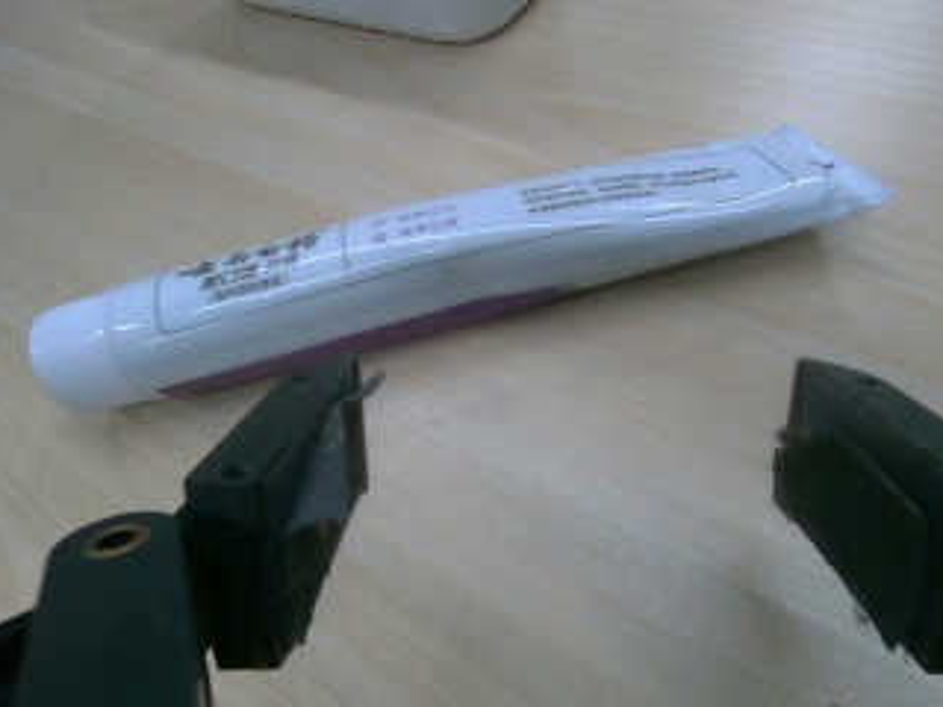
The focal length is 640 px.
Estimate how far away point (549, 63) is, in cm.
22.2
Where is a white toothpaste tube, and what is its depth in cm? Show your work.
Pixel: (414, 272)
Edge pixels: (38, 373), (834, 156)
Size in the image = sqrt((834 - 38)^2 + (373 - 156)^2) = 825 px
True size: about 19.6 cm
Distance from the camera = focal length * true size / size in the image = 640 * 19.6 / 825 = 15.2 cm
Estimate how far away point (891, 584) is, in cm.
7.3
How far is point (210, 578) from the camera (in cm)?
6.6
